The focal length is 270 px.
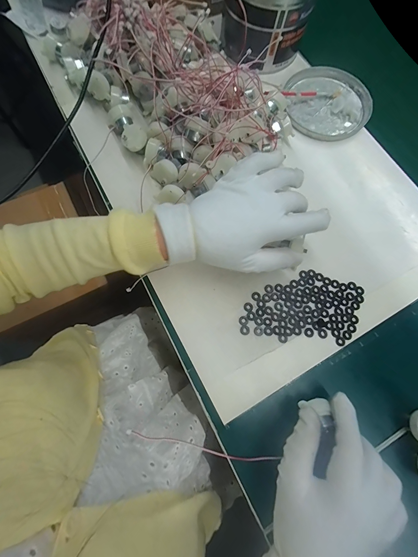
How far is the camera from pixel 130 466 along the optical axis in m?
0.238

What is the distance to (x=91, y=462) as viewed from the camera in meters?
0.206

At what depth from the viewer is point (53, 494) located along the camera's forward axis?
0.559 ft

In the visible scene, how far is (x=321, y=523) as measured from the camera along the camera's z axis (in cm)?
23.1

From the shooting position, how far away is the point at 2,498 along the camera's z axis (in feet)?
0.496

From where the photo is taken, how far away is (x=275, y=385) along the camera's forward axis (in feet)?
0.985

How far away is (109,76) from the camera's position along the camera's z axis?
1.159 ft

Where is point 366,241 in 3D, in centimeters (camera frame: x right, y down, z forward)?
(20.1, -4.9, 35.1)

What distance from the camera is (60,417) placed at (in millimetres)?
206

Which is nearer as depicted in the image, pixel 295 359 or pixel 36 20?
pixel 295 359

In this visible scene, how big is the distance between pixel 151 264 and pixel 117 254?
3.4 cm

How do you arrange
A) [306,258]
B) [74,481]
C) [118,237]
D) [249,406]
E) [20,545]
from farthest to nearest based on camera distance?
1. [306,258]
2. [249,406]
3. [118,237]
4. [74,481]
5. [20,545]

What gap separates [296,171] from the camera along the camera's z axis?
0.296m

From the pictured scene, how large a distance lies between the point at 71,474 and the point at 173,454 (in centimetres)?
10.9

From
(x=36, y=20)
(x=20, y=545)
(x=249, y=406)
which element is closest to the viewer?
(x=20, y=545)

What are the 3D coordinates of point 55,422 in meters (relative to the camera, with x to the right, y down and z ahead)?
(-0.112, 0.103, 0.200)

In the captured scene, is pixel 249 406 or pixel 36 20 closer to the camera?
pixel 249 406

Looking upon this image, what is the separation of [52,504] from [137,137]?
1.185 ft

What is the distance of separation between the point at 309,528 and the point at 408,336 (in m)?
0.222

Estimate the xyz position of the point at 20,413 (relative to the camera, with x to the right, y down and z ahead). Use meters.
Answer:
(-0.128, 0.090, 0.185)

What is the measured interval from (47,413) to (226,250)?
19.4 centimetres

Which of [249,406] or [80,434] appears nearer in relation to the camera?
[80,434]

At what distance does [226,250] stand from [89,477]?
0.205 meters
